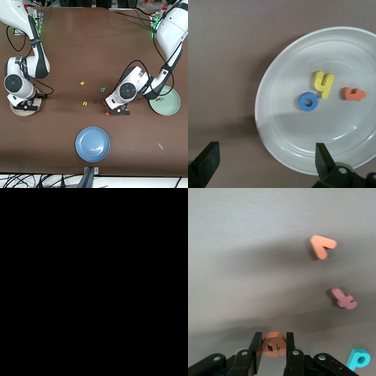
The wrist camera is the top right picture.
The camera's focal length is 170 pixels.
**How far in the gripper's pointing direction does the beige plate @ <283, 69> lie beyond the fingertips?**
4.7 centimetres.

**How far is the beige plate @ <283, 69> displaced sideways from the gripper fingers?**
1.5 centimetres to the right.

